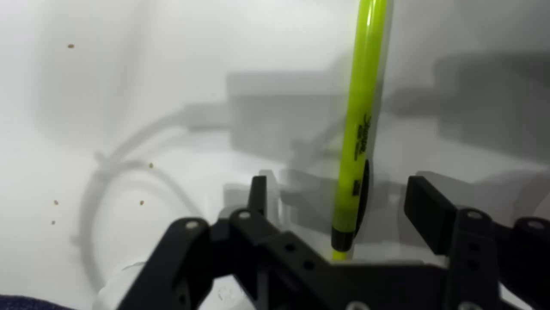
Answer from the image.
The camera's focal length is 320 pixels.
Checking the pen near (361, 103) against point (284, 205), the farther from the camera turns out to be point (284, 205).
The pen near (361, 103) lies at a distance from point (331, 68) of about 23 mm.
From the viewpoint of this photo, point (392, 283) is 88 mm away.
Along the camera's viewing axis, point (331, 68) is 151 mm out.
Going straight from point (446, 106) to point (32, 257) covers 260 mm.
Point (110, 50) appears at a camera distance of 156 mm.
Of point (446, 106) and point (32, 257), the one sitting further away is point (32, 257).
